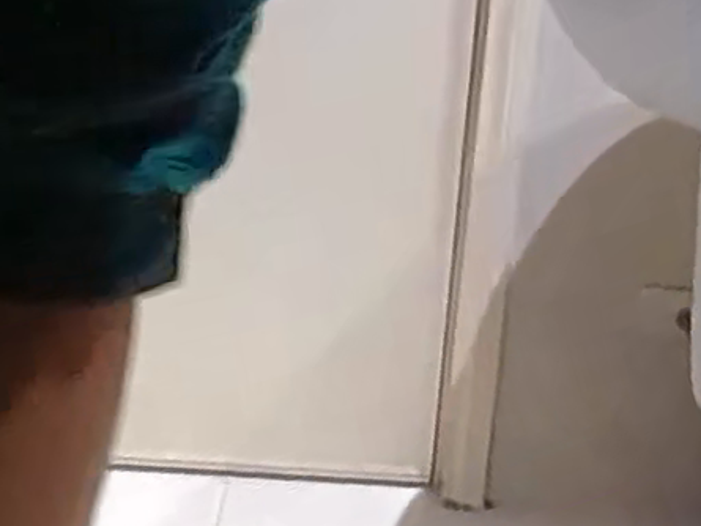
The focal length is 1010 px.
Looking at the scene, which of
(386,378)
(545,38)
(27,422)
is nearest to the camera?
(27,422)

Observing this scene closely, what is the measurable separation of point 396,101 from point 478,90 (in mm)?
108

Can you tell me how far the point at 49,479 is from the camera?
0.276 m

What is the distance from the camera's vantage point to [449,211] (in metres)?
1.330

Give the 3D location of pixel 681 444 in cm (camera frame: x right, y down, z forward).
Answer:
(48.3, 26.5, 144.2)

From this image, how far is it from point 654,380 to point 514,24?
2.082 feet

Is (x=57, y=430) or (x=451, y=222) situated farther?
(x=451, y=222)

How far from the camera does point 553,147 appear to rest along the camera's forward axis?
1273mm

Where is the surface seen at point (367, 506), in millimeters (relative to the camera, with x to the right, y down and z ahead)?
(25, 335, 1381)

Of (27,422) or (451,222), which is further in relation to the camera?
(451,222)

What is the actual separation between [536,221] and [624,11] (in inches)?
16.09

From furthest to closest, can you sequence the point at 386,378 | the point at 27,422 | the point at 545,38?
the point at 386,378, the point at 545,38, the point at 27,422

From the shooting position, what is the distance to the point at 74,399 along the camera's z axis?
280 mm

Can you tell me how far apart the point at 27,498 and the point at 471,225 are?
1.070m

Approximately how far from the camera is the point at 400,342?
139.9 centimetres

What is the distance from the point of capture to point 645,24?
3.012 ft

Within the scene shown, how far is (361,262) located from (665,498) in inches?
22.65

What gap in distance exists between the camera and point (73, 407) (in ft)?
0.918

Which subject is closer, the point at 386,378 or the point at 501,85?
the point at 501,85

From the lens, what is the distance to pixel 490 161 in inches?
49.91

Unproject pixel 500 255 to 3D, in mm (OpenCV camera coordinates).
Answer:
(193, -9, 1292)

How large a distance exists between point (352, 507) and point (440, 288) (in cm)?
32.5

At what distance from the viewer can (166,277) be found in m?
0.287
